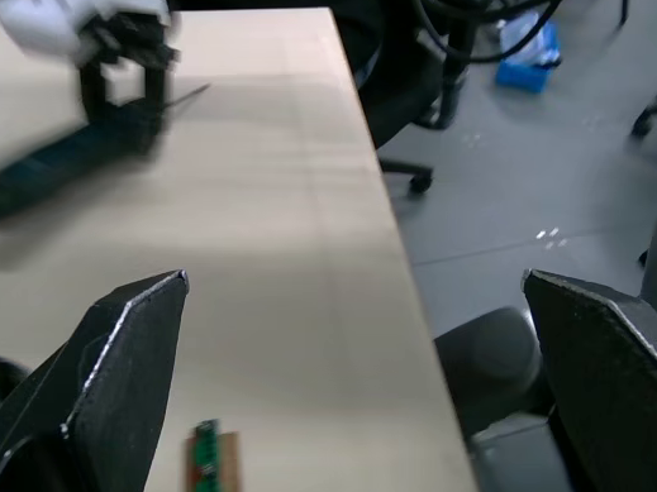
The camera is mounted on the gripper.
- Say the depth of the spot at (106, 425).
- Approx. 6.3 cm.
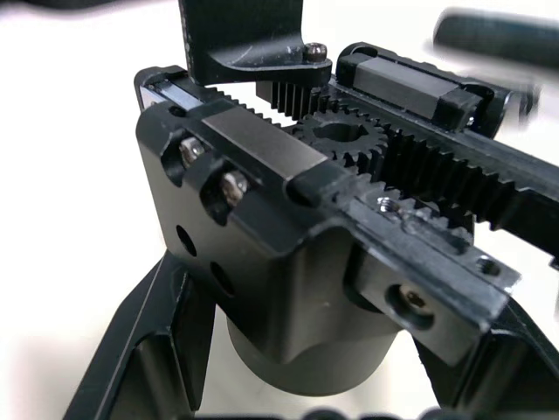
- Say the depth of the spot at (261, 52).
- Approx. 6.9 cm.
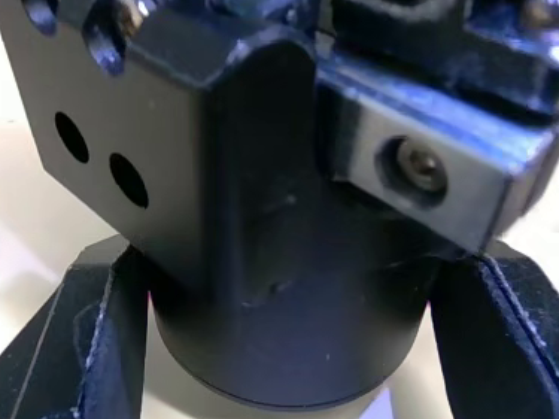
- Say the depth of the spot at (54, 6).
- Approx. 6.4 cm.
